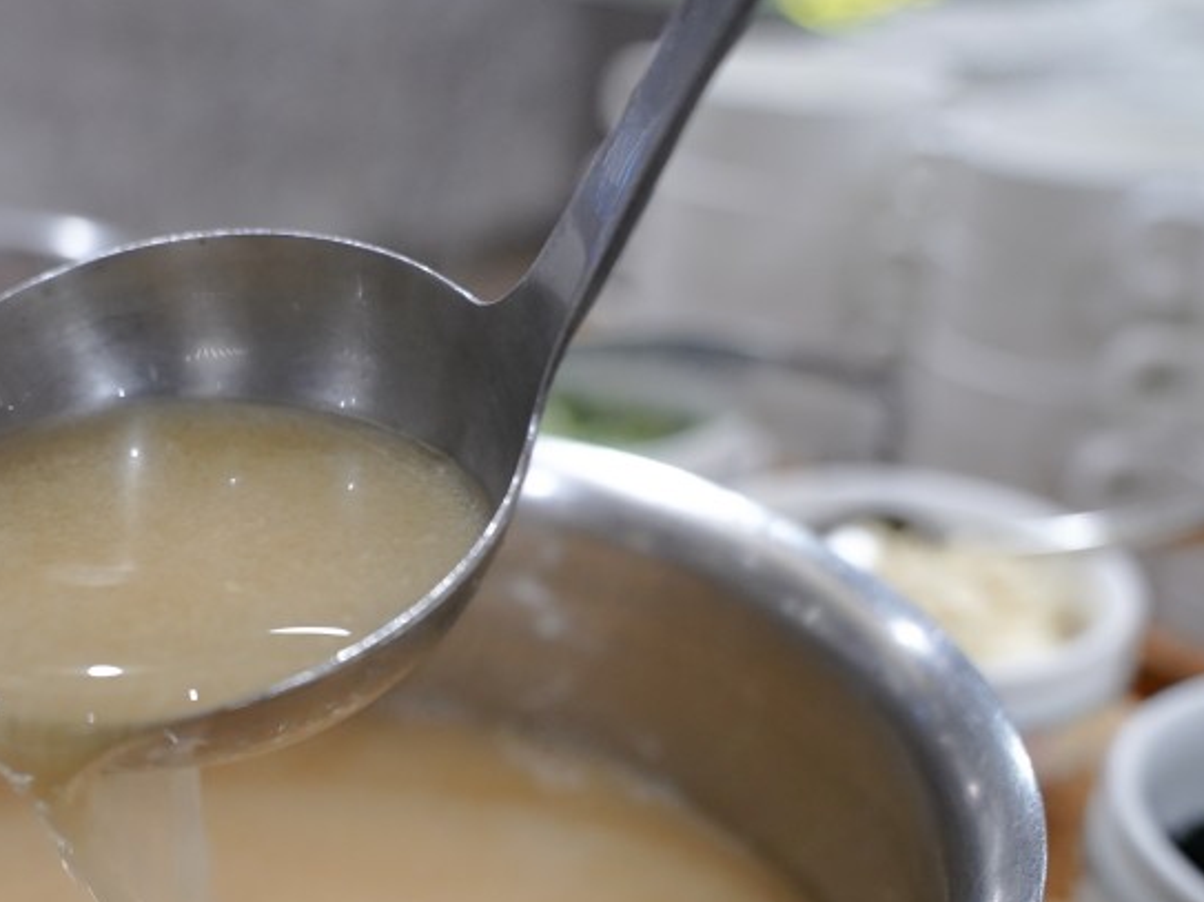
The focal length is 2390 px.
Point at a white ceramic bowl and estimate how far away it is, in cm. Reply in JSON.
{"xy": [1085, 579], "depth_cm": 63.9}
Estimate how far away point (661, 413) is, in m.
0.764
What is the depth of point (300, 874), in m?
0.567
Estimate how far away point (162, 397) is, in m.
0.506
